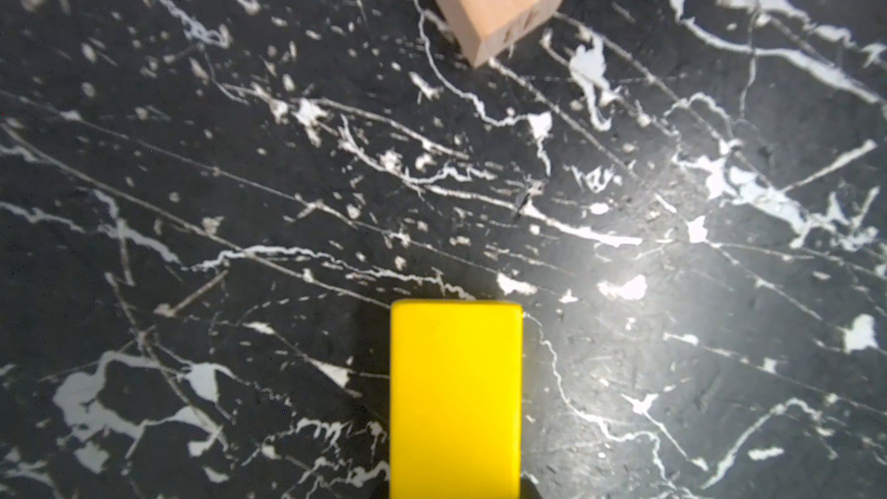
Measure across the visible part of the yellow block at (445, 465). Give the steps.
True span ~ 2.7 cm
Edge pixels: (390, 465), (520, 466)
Span in pixels = sqrt((520 - 390)**2 + (466 - 465)**2) = 130 px
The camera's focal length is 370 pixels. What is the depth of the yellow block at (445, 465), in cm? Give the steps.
Depth = focal length * true span / span in pixels = 370 * 2.7 / 130 = 7.7 cm
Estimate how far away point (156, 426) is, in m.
0.096
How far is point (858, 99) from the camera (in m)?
0.104
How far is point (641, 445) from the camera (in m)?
0.109
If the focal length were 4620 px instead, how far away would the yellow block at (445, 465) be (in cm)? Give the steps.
Depth = focal length * true span / span in pixels = 4620 * 2.7 / 130 = 96.0 cm
